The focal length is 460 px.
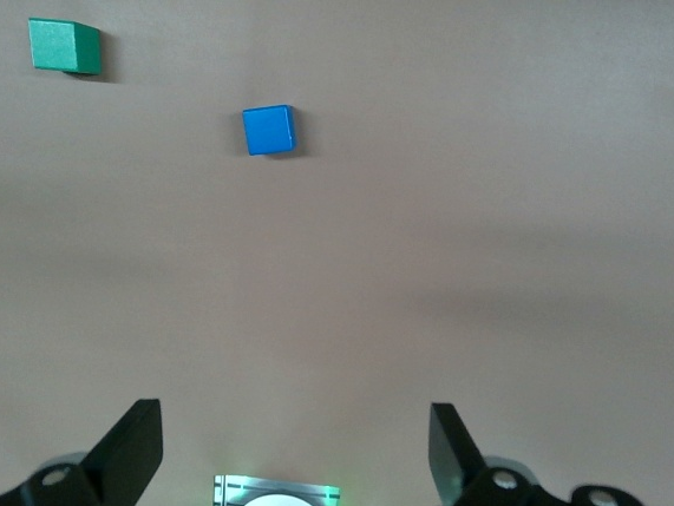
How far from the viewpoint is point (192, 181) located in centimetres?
56.5

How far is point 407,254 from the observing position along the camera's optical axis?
593mm

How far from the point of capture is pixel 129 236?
0.589m

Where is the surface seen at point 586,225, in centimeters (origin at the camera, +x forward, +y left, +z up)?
(57.8, -31.5, 3.4)

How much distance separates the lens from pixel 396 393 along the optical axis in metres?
0.658

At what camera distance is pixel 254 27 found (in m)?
0.510

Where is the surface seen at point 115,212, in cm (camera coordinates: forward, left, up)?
(57.9, 28.5, 5.2)

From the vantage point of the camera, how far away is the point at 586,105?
533 mm

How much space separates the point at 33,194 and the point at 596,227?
71.8 cm

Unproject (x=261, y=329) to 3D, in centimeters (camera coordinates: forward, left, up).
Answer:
(62.9, 10.4, -10.5)

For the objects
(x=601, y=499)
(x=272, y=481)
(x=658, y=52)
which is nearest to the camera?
(x=601, y=499)

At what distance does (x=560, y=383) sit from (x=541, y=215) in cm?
25.2

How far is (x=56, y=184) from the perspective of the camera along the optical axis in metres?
0.568

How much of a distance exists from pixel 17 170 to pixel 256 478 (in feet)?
1.815

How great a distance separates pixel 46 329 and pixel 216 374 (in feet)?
0.806

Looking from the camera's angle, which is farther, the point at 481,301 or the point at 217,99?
the point at 481,301

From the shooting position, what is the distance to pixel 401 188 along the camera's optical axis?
565mm

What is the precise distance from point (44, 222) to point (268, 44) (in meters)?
0.369

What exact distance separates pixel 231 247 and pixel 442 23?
0.367m

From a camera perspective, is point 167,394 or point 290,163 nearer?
point 290,163

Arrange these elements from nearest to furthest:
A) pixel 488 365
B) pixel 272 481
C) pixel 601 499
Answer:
pixel 601 499 → pixel 488 365 → pixel 272 481

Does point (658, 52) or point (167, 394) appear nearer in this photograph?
point (658, 52)

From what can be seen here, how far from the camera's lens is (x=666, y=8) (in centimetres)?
50.0
